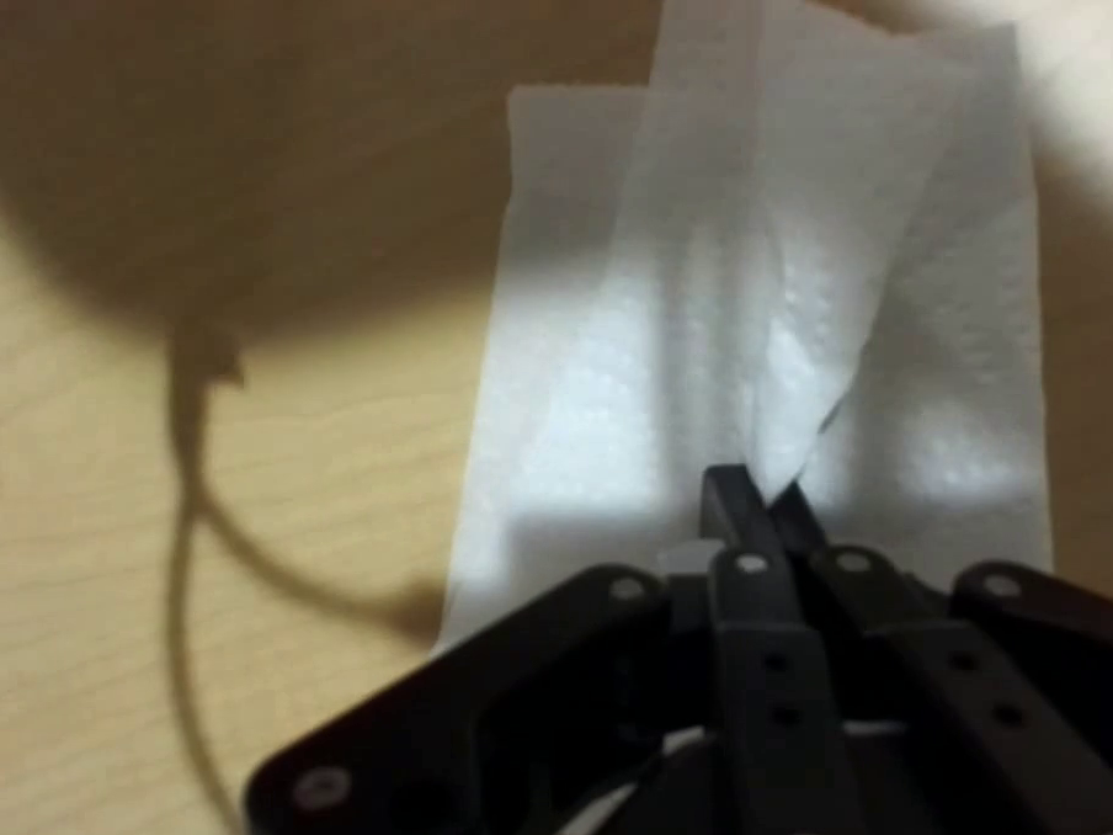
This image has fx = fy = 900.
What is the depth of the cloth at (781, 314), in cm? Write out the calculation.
True size ≈ 10.4 cm
Edges: (489, 328), (1038, 303)
Apparent size = √((1038 - 489)² + (328 - 303)²) = 550 px
Distance = focal length · true size / apparent size = 900 · 10.4 / 550 = 17.0 cm
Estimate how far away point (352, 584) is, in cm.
20.1
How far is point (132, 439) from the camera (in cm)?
21.5
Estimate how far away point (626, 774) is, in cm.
12.0
